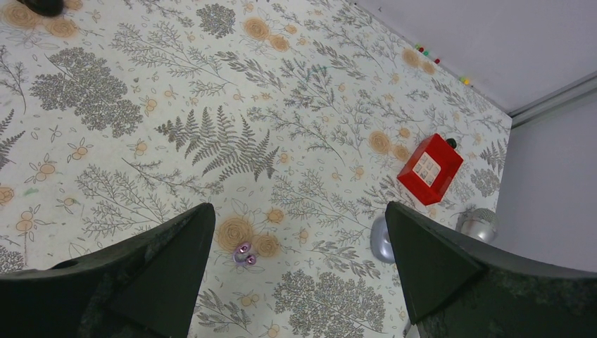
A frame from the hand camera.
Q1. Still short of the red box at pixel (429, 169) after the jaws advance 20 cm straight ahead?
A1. Yes.

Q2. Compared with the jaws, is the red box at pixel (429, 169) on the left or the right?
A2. Right.

